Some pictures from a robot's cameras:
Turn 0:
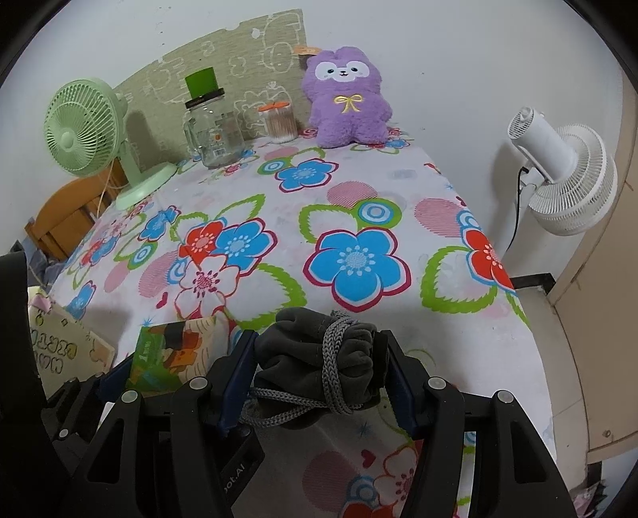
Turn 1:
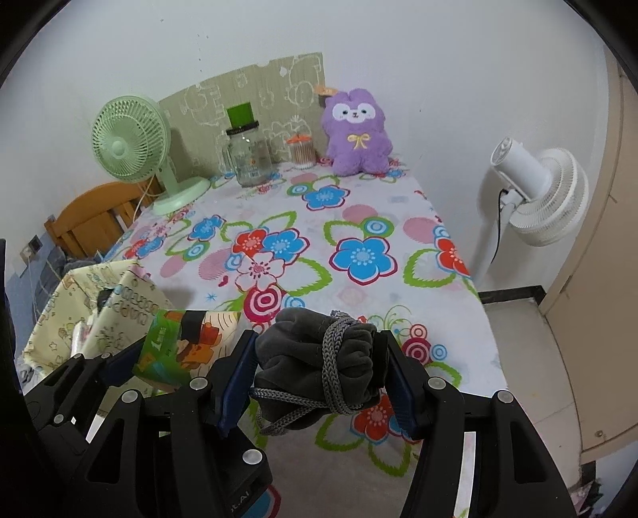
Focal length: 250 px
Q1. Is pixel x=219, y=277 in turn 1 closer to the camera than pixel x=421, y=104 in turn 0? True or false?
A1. true

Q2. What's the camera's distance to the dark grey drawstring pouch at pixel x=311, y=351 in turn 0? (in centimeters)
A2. roughly 9.4 centimetres

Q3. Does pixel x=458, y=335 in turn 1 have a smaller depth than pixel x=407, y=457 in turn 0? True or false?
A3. false

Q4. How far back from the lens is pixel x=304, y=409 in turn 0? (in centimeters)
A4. roughly 8.8 centimetres

